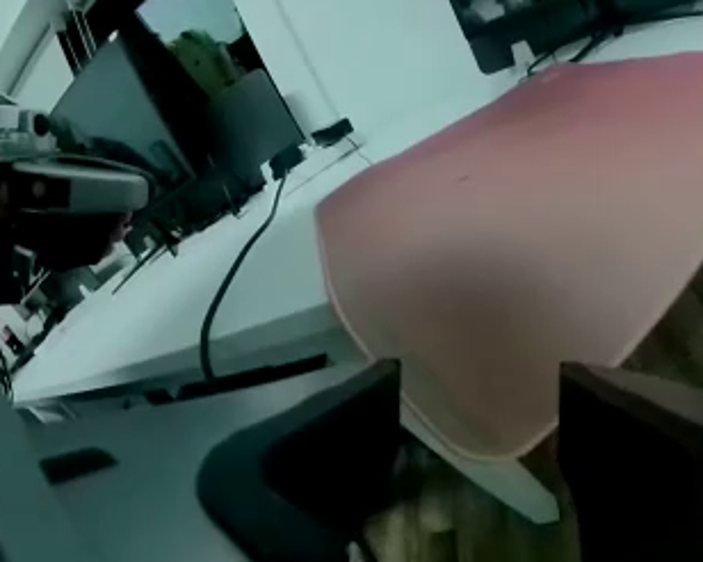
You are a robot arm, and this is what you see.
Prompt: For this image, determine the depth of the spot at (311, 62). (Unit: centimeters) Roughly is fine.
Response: 76 cm.

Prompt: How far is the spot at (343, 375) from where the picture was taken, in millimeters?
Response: 94 mm.

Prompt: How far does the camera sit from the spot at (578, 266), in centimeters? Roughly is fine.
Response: 13 cm.

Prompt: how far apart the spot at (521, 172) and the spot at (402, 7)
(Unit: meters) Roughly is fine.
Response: 0.66 m.

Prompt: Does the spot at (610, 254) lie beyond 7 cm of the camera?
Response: Yes.

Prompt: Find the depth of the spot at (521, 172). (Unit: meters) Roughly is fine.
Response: 0.22 m.

